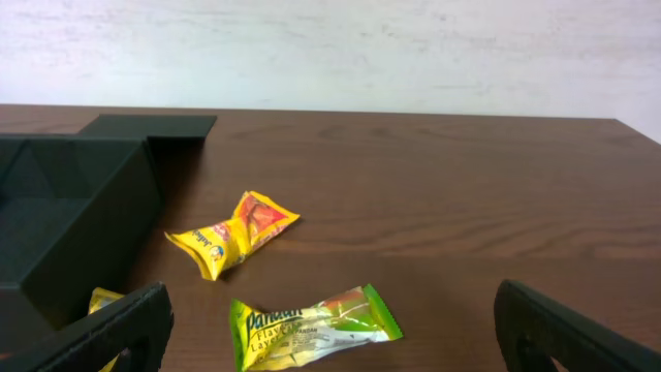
Turn the image a quarter turn anticlockwise: which of the green packet at [283, 339] or the yellow packet at [219, 244] is then nearer the left-hand edge? The yellow packet.
Sorting the yellow packet at [219, 244] and the green packet at [283, 339] by pixel row counted from the top, smallest first, which ends up first in the list: the green packet at [283, 339] or the yellow packet at [219, 244]? The yellow packet.
To fix the centring error on the yellow packet at [219, 244], should the camera be rotated right or left? Left.
